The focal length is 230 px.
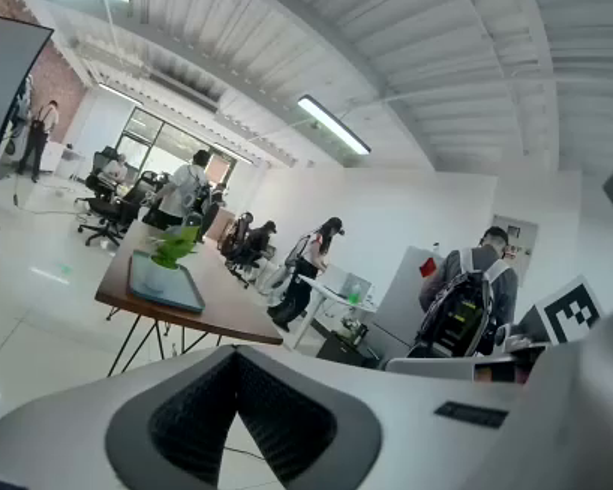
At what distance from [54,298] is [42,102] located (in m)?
4.317

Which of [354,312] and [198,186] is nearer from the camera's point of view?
[198,186]

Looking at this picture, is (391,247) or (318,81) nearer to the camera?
(318,81)

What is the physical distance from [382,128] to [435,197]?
47.23 inches

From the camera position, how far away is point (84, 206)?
2.633 metres

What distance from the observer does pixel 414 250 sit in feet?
7.780

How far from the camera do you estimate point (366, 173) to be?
4.184 meters

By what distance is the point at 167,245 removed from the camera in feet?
1.780

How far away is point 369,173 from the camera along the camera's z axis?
4.139 meters

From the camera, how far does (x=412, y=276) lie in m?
2.308

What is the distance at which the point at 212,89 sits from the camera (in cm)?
337.2

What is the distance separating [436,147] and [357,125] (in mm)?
1159

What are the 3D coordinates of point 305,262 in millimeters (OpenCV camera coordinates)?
(-14, 230, 2942)

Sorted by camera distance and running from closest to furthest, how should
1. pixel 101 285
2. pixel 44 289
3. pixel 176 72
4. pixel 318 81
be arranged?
1. pixel 101 285
2. pixel 44 289
3. pixel 318 81
4. pixel 176 72

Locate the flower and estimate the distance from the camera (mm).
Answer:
[171, 245], 552 mm

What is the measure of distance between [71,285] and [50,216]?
1622 millimetres

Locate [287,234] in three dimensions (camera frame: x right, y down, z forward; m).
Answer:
(-0.417, -0.229, 4.993)

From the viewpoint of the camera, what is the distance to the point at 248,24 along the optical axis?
1.773 m
